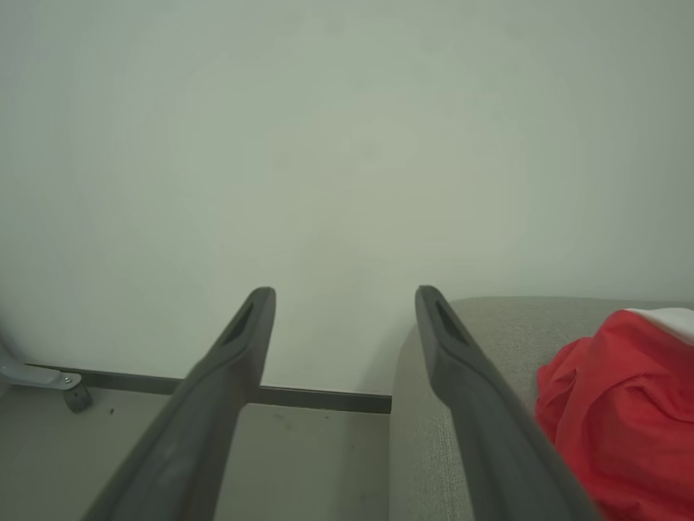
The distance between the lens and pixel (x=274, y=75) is 47.5cm.
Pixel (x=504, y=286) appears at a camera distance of 54.7cm.
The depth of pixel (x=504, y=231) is 51.1cm.
